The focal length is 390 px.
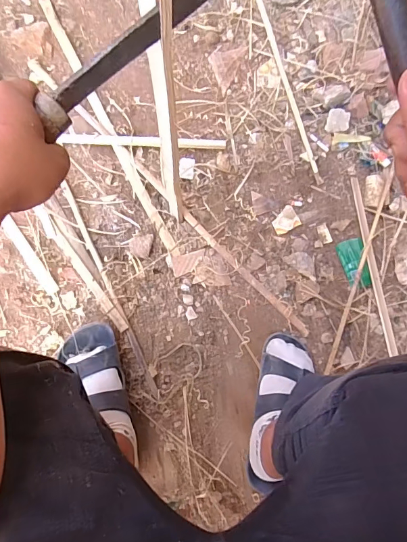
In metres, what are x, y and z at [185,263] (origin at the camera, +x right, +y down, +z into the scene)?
(-0.035, -0.014, 0.759)

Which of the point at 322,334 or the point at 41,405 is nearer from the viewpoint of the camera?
the point at 41,405

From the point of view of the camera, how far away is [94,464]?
333mm

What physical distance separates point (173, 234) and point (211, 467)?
43.5 centimetres

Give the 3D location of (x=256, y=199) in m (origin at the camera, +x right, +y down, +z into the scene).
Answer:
(0.111, -0.149, 0.806)

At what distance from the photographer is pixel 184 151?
0.85m

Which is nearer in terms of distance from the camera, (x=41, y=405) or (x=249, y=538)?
(x=41, y=405)

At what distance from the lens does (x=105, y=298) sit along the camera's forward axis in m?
0.72

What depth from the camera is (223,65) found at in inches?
35.58

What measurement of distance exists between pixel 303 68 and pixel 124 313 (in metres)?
0.69

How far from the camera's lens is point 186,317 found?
729 millimetres

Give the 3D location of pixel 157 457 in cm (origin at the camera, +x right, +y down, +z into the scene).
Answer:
(-8.1, 33.0, 68.6)

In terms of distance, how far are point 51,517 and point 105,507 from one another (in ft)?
0.16

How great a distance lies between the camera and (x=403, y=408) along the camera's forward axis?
12.44 inches

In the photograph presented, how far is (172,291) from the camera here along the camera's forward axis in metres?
0.74

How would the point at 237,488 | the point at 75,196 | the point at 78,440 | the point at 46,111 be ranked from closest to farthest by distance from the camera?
1. the point at 46,111
2. the point at 78,440
3. the point at 237,488
4. the point at 75,196

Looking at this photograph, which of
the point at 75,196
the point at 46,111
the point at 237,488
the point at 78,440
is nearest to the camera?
the point at 46,111

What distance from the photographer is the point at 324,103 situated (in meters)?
0.87

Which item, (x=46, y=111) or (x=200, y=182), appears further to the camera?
(x=200, y=182)

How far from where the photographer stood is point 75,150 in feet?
2.67

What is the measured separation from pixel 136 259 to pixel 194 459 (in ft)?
1.25

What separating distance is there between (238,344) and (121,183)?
1.347 ft

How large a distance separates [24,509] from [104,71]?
34.0 centimetres
